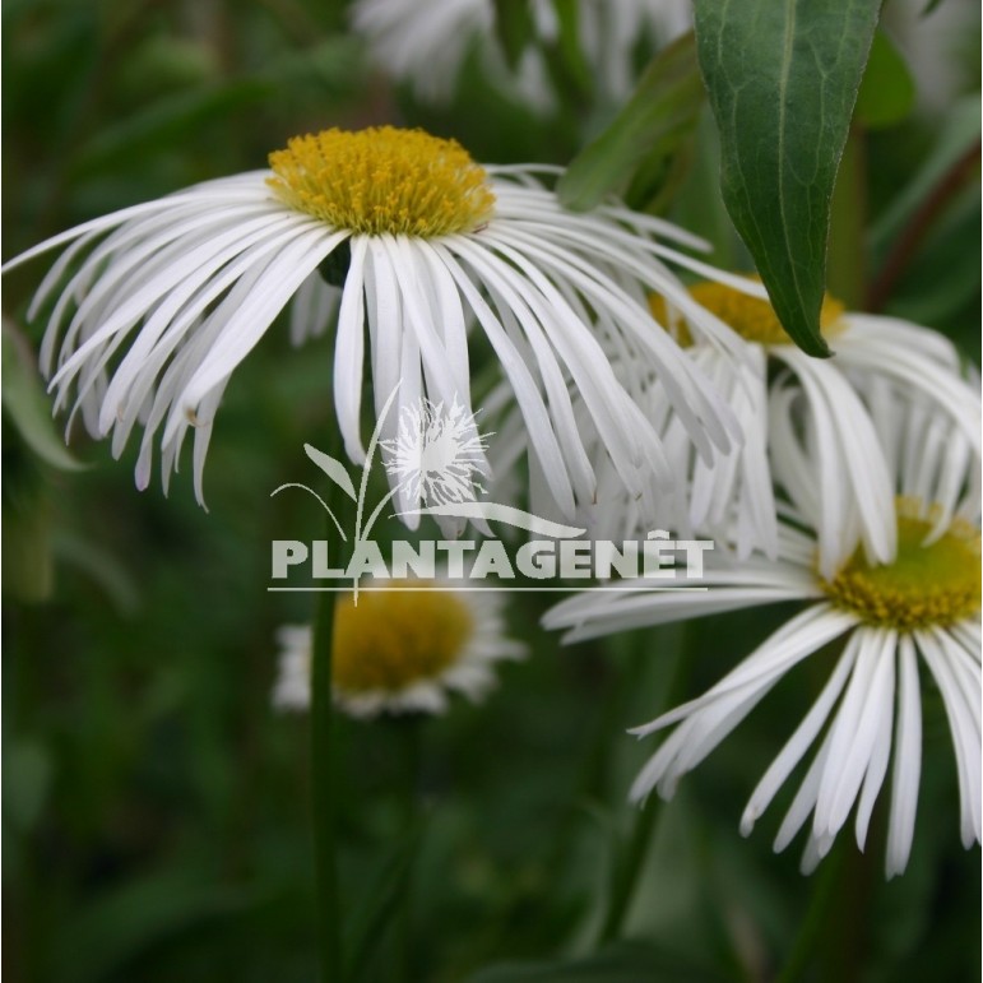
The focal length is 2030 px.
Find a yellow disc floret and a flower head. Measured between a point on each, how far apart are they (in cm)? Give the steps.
Yellow disc floret: at (383, 182), depth ≈ 14.8 cm
Flower head: at (394, 295), depth ≈ 13.7 cm
Offset in the image plane ≈ 0.9 cm
Depth offset = 14.8 − 13.7 = 1.1 cm
Total distance = √(offset in the image plane² + depth offset²) = √(0.9² + 1.1²) = 1.4 cm
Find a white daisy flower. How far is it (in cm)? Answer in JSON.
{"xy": [403, 652], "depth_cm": 19.7}
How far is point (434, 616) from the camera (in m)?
0.203
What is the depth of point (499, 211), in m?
0.155
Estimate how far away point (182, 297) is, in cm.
13.6
